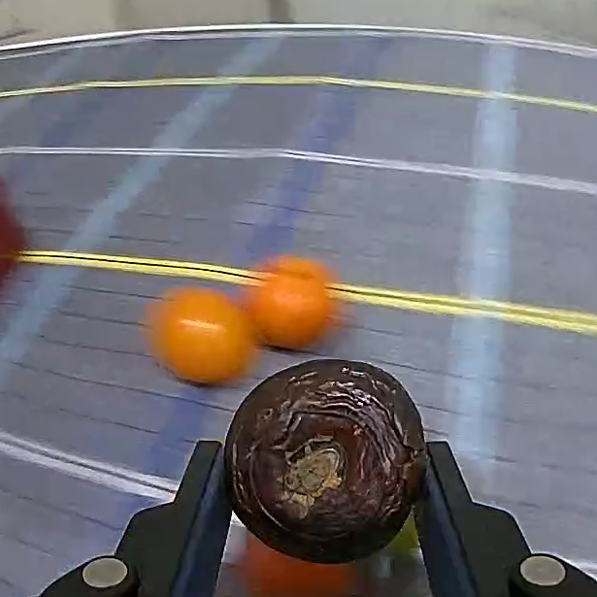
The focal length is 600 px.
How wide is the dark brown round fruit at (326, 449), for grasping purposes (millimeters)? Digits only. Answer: 36
